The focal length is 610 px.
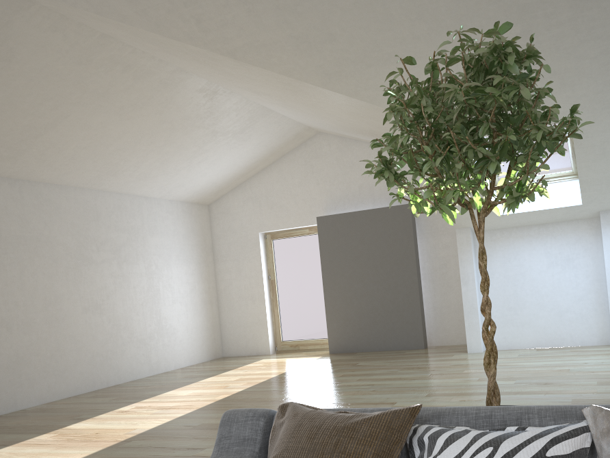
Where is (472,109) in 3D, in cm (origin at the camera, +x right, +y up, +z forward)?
(55, 39, 199)

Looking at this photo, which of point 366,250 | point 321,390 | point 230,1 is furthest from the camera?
point 366,250

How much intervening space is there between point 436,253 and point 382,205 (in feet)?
3.92

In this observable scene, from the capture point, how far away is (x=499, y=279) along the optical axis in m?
8.10

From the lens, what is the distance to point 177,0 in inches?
196

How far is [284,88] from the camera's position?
648 centimetres

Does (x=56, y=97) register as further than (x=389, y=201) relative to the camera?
No

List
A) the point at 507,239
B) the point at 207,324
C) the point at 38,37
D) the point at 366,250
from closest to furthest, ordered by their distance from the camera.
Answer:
the point at 38,37, the point at 507,239, the point at 366,250, the point at 207,324

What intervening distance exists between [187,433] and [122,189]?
506cm

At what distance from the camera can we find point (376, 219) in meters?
9.50

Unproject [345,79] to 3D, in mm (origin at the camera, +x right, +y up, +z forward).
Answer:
(369, 1353, 5621)

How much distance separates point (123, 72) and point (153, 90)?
22.3 inches

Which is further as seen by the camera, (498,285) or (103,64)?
(498,285)

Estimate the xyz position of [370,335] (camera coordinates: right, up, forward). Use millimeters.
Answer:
(1041, -1675, 9461)

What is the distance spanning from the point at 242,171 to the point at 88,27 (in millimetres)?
4768

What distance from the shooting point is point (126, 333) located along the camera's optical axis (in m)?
9.02

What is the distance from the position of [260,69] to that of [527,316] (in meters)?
4.82

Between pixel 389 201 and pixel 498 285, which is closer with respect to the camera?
pixel 498 285

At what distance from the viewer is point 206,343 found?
420 inches

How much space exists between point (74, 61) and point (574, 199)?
582 centimetres

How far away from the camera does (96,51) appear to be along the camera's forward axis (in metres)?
6.28

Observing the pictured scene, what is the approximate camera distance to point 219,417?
5.57 m

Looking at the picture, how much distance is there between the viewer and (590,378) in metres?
5.42
